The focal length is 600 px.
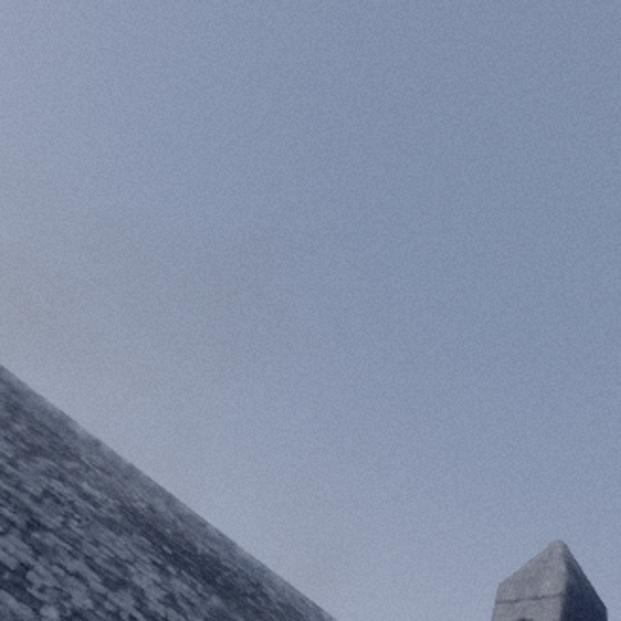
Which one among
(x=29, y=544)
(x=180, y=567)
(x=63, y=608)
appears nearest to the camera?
(x=63, y=608)

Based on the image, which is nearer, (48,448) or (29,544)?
(29,544)

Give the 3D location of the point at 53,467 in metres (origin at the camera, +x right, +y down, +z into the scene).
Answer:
(-3.15, 1.93, 7.33)

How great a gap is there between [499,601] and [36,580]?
9752 millimetres

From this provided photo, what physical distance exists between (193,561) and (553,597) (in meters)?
7.07

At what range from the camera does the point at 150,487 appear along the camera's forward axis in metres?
8.58

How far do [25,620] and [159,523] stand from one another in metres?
3.20

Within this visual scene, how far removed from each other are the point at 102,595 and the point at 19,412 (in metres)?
3.08

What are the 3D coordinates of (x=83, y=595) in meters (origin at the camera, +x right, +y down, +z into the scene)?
(-2.13, 2.68, 5.64)

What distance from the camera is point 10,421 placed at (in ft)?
24.6

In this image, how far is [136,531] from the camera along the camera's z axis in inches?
292

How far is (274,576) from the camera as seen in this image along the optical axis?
9.03 meters

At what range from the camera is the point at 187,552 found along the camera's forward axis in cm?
791

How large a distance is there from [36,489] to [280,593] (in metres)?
4.00

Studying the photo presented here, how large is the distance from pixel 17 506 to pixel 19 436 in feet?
4.83

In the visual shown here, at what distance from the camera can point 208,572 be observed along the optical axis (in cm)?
783

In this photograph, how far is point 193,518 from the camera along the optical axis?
874 centimetres

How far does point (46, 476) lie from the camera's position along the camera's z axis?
276 inches

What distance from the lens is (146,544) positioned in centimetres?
731

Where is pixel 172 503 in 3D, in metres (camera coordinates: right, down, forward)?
(-2.00, 2.79, 8.67)

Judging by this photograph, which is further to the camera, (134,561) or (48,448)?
(48,448)

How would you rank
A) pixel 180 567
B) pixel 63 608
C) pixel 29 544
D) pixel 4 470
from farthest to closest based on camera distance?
1. pixel 180 567
2. pixel 4 470
3. pixel 29 544
4. pixel 63 608

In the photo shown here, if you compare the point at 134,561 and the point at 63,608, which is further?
the point at 134,561
